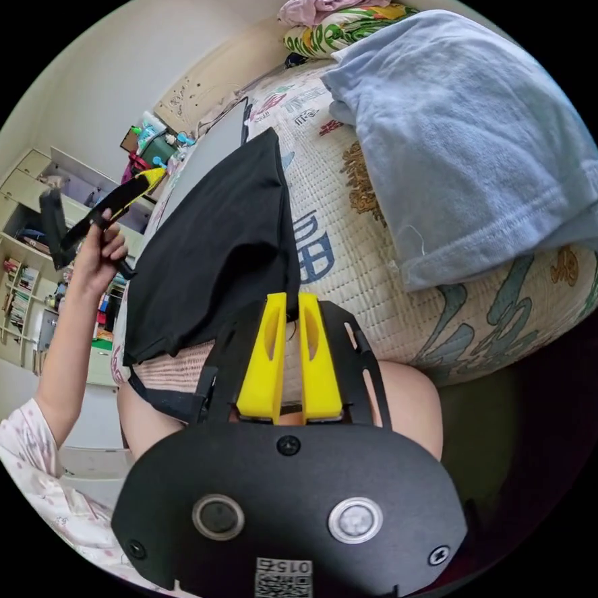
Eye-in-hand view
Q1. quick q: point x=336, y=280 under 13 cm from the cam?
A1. No.

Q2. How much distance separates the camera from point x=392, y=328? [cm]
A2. Approx. 18.7 cm.

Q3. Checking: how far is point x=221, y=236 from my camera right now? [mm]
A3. Approx. 351 mm.

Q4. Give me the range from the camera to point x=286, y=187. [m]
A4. Approx. 0.319 m.

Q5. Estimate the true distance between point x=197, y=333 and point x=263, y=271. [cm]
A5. Approx. 17.3 cm.

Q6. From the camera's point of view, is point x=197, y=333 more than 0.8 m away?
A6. No.

